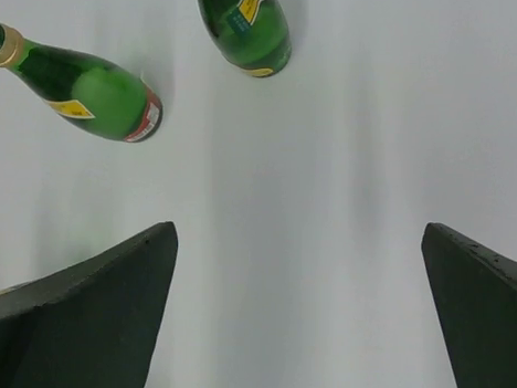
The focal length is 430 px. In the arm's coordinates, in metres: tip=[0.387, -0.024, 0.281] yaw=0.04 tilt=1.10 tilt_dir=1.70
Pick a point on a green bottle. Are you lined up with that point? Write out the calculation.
Green bottle: pixel (92, 92)
Going straight down, the gripper lands at: (350, 254)
Offset right in the image ≈ -0.200 m
Offset up in the image ≈ 0.129 m
Image right, in the arm's axes = (cos(yaw), sin(yaw)) = (cos(0.04), sin(0.04)) = (0.999, 0.040)
Image up, in the arm's axes = (-sin(yaw), cos(yaw)) = (-0.040, 0.999)
Move = offset right · image right + offset up · image up = -0.200 · (0.999, 0.040) + 0.129 · (-0.040, 0.999) = (-0.205, 0.121) m
Goal = tip + move = (0.387, -0.024) + (-0.205, 0.121) = (0.182, 0.097) m
Distance to move = √((-0.205)² + 0.121²) = 0.238 m
Lined up (within 0.02 m)? 0.238 ≥ 0.02, so no
